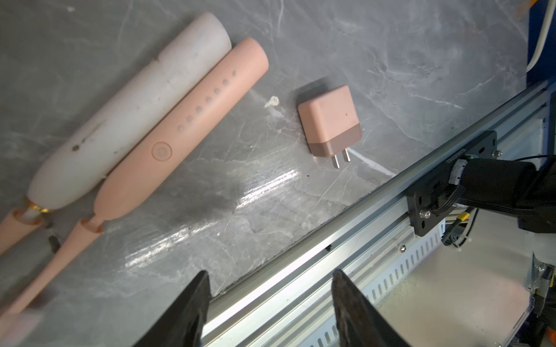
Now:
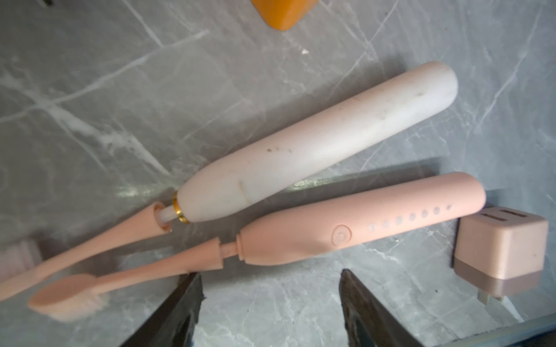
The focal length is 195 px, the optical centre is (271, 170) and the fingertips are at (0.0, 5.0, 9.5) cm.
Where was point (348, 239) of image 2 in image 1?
[170, 150]
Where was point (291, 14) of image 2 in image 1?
out of view
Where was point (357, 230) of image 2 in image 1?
[172, 140]
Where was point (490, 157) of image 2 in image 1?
[302, 53]
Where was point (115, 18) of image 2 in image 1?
out of view
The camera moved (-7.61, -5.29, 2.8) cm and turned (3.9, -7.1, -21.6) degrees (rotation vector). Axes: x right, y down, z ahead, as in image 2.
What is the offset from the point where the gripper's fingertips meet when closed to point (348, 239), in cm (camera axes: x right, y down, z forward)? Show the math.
Same point in image 1: (170, 150)
Lens distortion: small
With the camera's turn undone = (170, 150) rotated by (-3.9, 7.1, 21.6) degrees = (210, 134)
Disparity in x = 210 - 348 = -138 px
Pixels from centre = 210 - 271 = -61 px
Depth = (focal length · move right - pixels from centre · move ahead) / disparity = (195 · (-7.61) - (-61) · 2.8) / (-138) = (-1483.95 - (-170.8)) / (-138) = -1313.15 / (-138) = 9.5 cm
Right of the camera ≈ 3.8 cm
Down from the camera ≈ 3.2 cm
Offset = (right, down, depth) - fingertips = (3.8, 3.2, 9.5) - (0.0, 5.0, 9.5) = (3.8, -1.8, 0.0) cm
Between the fingers? maybe
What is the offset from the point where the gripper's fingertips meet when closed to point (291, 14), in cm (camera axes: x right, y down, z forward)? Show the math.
Same point in image 1: out of view, so can't triangulate
Depth by eye ≈ 8.0 cm
Right of the camera ≈ 0.8 cm
Down from the camera ≈ -6.0 cm
Offset = (right, down, depth) - fingertips = (0.8, -6.0, 8.0) - (0.0, 5.0, 9.5) = (0.8, -11.0, -1.5) cm
Between the fingers? no
